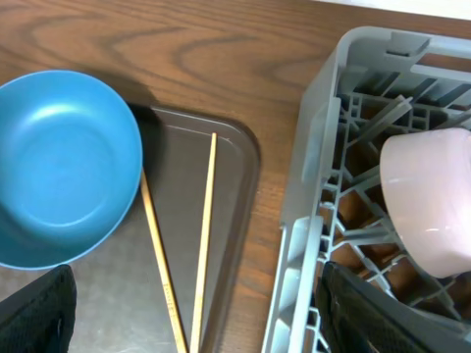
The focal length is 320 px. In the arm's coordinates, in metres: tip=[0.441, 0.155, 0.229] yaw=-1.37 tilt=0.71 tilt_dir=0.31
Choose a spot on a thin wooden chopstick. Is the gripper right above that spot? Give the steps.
Thin wooden chopstick: pixel (201, 273)
Spot straight below the gripper: (213, 273)
Error right in the picture ≈ -0.012 m
Error up in the picture ≈ 0.000 m
Picture right, in the arm's axes = (cos(yaw), sin(yaw)) = (cos(-1.37), sin(-1.37)) = (0.199, -0.980)
Picture up, in the arm's axes = (-sin(yaw), cos(yaw)) = (0.980, 0.199)
Move = error right × picture right + error up × picture up = -0.012 × (0.199, -0.980) + 0.000 × (0.980, 0.199) = (-0.002, 0.012) m
Goal = tip + move = (0.441, 0.155) + (-0.002, 0.012) = (0.439, 0.167) m
Length of the move = √((-0.002)² + 0.012²) = 0.012 m
Lined up (within 0.02 m)? 0.012 < 0.02, so yes
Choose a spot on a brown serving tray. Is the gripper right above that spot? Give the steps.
Brown serving tray: pixel (123, 323)
Spot straight below the gripper: (213, 273)
Error right in the picture ≈ -0.090 m
Error up in the picture ≈ -0.048 m
Picture right, in the arm's axes = (cos(yaw), sin(yaw)) = (cos(-1.37), sin(-1.37)) = (0.199, -0.980)
Picture up, in the arm's axes = (-sin(yaw), cos(yaw)) = (0.980, 0.199)
Move = error right × picture right + error up × picture up = -0.090 × (0.199, -0.980) + (-0.048) × (0.980, 0.199) = (-0.065, 0.079) m
Goal = tip + move = (0.441, 0.155) + (-0.065, 0.079) = (0.376, 0.234) m
Length of the move = √((-0.065)² + 0.079²) = 0.102 m
Lined up (within 0.02 m)? 0.102 ≥ 0.02, so no
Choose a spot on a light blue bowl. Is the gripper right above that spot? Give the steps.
Light blue bowl: pixel (44, 171)
Spot straight below the gripper: (213, 273)
Error right in the picture ≈ -0.189 m
Error up in the picture ≈ 0.109 m
Picture right, in the arm's axes = (cos(yaw), sin(yaw)) = (cos(-1.37), sin(-1.37)) = (0.199, -0.980)
Picture up, in the arm's axes = (-sin(yaw), cos(yaw)) = (0.980, 0.199)
Move = error right × picture right + error up × picture up = -0.189 × (0.199, -0.980) + 0.109 × (0.980, 0.199) = (0.069, 0.207) m
Goal = tip + move = (0.441, 0.155) + (0.069, 0.207) = (0.510, 0.362) m
Length of the move = √(0.069² + 0.207²) = 0.218 m
Lined up (within 0.02 m)? 0.218 ≥ 0.02, so no
